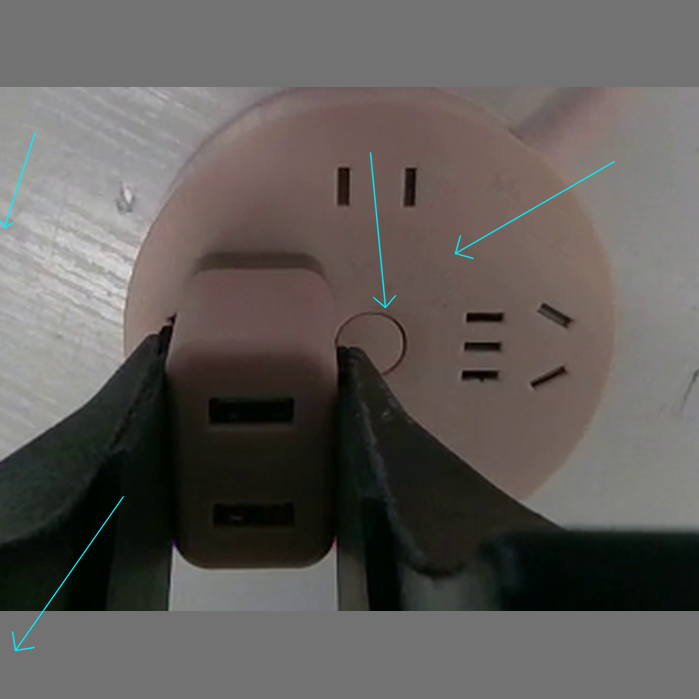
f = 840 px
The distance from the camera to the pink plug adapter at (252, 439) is 4.8 inches.
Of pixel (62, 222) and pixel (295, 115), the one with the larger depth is pixel (62, 222).
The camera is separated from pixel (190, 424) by 4.7 inches.
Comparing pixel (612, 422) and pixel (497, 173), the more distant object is pixel (612, 422).
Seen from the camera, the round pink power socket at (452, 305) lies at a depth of 6.2 inches.
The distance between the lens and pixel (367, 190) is 5.8 inches.
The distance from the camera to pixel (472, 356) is 6.3 inches.
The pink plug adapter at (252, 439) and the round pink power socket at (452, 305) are 2.0 inches apart.
